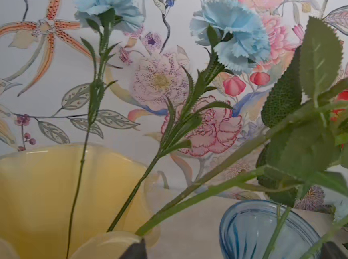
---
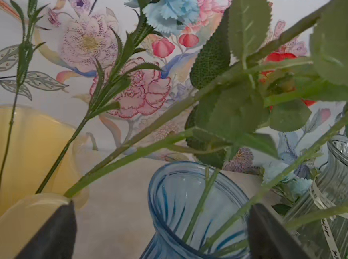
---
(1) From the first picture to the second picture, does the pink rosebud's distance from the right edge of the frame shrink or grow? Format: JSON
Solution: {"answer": "grow"}
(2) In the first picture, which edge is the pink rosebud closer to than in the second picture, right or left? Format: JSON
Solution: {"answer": "right"}
